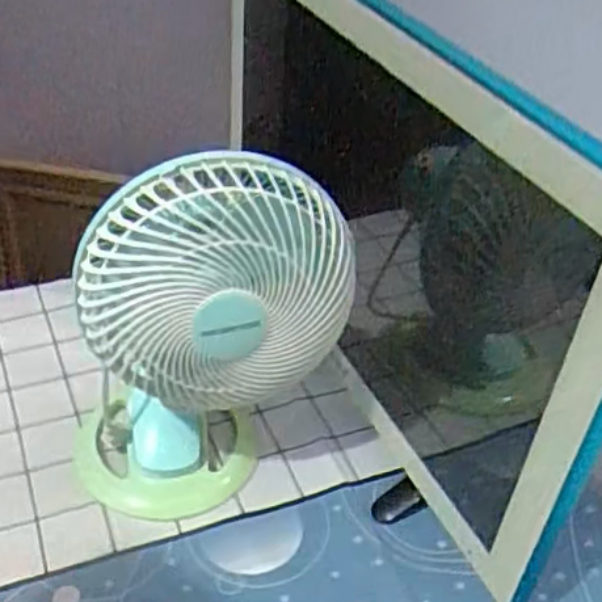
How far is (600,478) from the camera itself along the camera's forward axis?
71.5 centimetres

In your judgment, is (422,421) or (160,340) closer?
(160,340)

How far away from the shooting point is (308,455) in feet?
2.557

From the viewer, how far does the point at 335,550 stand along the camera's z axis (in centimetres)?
69.0

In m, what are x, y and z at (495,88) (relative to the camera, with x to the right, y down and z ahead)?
(0.090, -0.098, 0.377)

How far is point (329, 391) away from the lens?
80.6 cm

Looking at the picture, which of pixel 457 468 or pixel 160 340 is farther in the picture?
pixel 457 468

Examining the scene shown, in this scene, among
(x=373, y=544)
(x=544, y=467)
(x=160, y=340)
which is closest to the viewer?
(x=544, y=467)

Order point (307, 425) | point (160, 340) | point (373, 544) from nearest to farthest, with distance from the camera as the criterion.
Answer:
point (160, 340) < point (373, 544) < point (307, 425)

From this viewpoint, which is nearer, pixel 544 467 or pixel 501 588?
pixel 544 467

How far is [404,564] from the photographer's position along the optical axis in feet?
2.245

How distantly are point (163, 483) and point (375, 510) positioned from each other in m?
0.199

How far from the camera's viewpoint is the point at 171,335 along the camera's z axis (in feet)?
1.910

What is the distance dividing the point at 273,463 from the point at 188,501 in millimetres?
91

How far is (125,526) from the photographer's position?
72.3 centimetres

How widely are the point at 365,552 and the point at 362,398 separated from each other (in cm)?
16.1

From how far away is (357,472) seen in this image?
765 mm

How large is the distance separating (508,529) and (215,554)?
0.254 meters

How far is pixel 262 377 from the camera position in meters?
0.615

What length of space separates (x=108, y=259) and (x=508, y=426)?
0.448m

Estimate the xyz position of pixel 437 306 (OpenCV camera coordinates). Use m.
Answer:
(0.139, 0.006, 0.819)

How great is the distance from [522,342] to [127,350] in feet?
1.285

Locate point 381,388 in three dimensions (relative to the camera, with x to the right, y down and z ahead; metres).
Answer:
(0.088, 0.097, 0.876)
